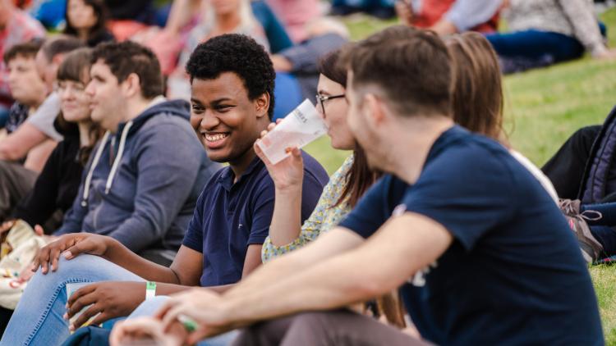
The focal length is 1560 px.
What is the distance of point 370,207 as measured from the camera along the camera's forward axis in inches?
170

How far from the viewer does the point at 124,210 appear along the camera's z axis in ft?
27.3

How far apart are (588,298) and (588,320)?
0.19 ft

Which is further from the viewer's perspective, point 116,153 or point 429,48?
point 116,153

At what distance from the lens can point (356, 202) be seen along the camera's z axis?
17.5ft

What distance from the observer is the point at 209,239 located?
6342 mm

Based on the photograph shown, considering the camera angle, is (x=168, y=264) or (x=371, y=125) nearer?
(x=371, y=125)

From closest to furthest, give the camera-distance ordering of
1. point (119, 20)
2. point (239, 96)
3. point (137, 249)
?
1. point (239, 96)
2. point (137, 249)
3. point (119, 20)

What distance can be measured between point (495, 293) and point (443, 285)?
0.47ft

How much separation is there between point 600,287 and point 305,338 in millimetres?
3118

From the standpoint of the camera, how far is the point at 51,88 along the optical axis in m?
11.6

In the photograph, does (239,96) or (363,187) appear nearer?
(363,187)

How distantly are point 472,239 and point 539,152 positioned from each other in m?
6.72

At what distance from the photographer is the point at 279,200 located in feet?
18.5

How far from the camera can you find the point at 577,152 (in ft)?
25.7

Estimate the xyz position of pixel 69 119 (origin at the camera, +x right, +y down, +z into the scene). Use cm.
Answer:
(-144, -32, 943)

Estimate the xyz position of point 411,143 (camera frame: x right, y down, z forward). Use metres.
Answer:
(0.27, -0.08, 4.03)

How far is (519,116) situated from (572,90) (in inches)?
24.4

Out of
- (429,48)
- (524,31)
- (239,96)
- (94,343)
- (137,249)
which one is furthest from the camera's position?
(524,31)

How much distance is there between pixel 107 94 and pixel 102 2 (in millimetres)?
5804

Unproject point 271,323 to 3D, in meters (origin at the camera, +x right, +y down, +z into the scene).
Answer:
(-0.09, 0.38, 3.97)

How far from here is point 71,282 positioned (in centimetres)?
613

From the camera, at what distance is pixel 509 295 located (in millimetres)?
3924
